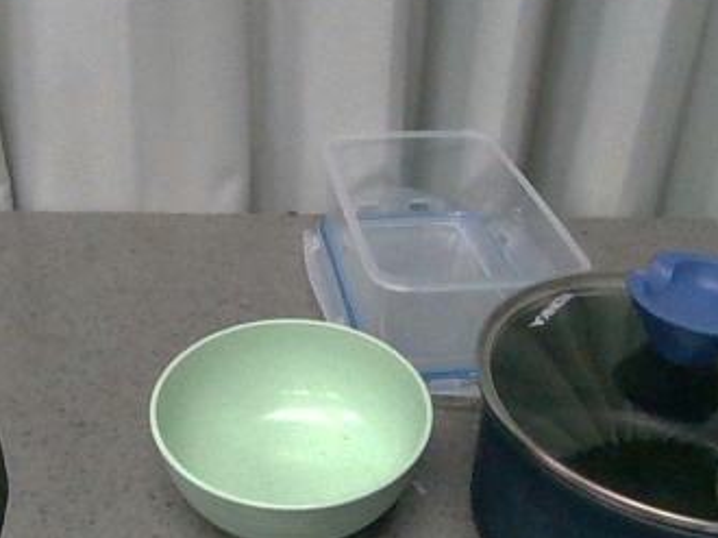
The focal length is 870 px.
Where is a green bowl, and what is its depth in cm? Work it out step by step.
Position in the image: (288, 430)
Edges: (165, 368), (403, 487)
Size in pixels = √((403 - 165)² + (487 - 368)²) = 266 px
Real size ≈ 13.3 cm
Depth = focal length × real size / size in pixels = 870 × 13.3 / 266 = 43.5 cm
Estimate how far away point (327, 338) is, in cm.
47.3
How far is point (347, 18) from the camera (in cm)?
63.1
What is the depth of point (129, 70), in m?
0.64
